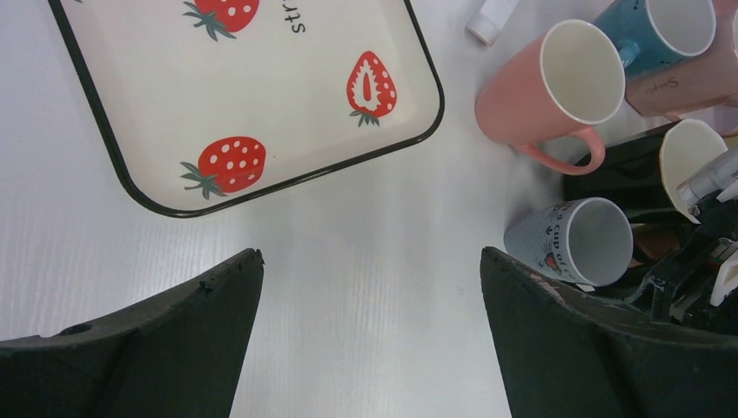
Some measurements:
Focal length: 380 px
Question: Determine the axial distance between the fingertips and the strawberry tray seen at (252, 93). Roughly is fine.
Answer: 18 centimeters

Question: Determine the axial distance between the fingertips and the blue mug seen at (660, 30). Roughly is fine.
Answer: 26 centimeters

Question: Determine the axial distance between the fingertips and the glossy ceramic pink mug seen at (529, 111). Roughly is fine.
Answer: 16 centimeters

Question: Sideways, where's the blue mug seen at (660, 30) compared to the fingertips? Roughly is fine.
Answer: right 26 centimeters

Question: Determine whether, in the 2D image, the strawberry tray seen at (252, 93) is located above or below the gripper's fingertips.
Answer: above

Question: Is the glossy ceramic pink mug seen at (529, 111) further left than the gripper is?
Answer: no

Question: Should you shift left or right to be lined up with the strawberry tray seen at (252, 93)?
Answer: left

